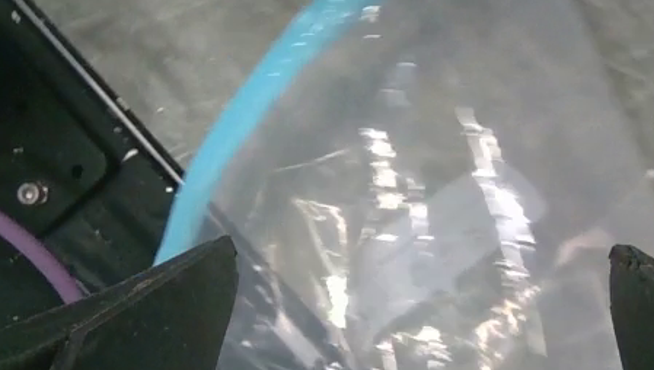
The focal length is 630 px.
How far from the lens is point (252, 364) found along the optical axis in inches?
12.41

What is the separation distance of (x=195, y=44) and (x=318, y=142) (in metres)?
0.077

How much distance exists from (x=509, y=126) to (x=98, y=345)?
241 mm

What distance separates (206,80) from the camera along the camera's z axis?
32.3 cm

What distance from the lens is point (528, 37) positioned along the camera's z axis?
11.78 inches

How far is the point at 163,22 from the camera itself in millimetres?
326

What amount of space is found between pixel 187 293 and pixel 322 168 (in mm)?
188

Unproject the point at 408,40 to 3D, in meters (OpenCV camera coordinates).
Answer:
(0.041, -0.071, 0.308)

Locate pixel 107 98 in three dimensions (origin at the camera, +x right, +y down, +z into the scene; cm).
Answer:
(-10.4, -4.2, 32.9)

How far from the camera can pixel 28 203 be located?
1.067 feet

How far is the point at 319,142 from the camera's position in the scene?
1.029 ft

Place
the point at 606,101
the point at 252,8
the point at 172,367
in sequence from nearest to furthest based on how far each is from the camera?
1. the point at 172,367
2. the point at 606,101
3. the point at 252,8

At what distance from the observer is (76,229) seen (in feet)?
1.075

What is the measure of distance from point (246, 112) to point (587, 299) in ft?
0.606

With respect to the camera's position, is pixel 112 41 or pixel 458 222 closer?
pixel 458 222

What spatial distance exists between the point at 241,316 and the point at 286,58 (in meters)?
0.142

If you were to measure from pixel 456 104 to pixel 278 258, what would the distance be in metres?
0.114

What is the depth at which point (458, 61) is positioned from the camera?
0.304 meters

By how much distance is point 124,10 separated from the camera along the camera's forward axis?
0.329 m

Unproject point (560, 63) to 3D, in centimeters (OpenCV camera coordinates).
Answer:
(11.5, -6.0, 29.7)

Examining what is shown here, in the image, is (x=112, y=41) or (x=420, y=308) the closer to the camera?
(x=420, y=308)

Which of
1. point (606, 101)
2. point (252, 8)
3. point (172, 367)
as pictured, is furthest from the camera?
point (252, 8)

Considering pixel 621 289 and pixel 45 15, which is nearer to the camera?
pixel 621 289
